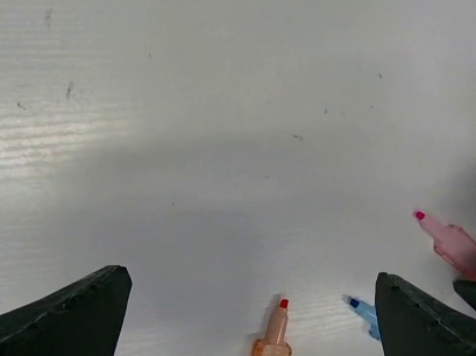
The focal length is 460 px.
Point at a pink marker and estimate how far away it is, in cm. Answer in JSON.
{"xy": [455, 244], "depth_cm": 36.0}
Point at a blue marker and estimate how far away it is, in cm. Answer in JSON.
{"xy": [356, 306], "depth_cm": 33.7}
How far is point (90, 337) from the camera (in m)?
0.119
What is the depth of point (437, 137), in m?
0.349
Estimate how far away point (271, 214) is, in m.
0.310
